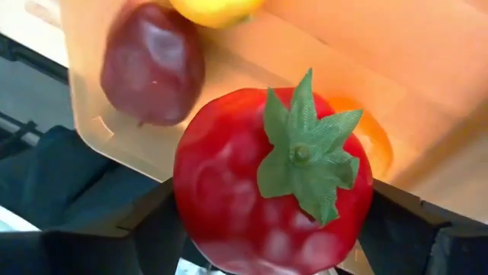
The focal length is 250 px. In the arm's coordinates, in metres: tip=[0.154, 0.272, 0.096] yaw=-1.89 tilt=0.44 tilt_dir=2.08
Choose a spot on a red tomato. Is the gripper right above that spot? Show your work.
Red tomato: at (252, 190)
Where the gripper would land: (303, 83)
Gap right in the image ~ 0.000 m
Gap up in the image ~ 0.029 m, ignoring height (the point only appears below the landing spot because of the viewpoint)
Image right, in the arm's axes = (cos(yaw), sin(yaw)) = (cos(-1.89), sin(-1.89)) = (-0.314, -0.949)
Image up, in the arm's axes = (-sin(yaw), cos(yaw)) = (0.949, -0.314)
Move = gap right * image right + gap up * image up = 0.000 * (-0.314, -0.949) + 0.029 * (0.949, -0.314) = (0.028, -0.009) m
Target = tip + move = (0.154, 0.272) + (0.028, -0.009) = (0.182, 0.263) m
Length of the move = sqrt(0.028**2 + (-0.009)**2) = 0.029 m
Lined up (within 0.02 m)? 0.029 >= 0.02, so no
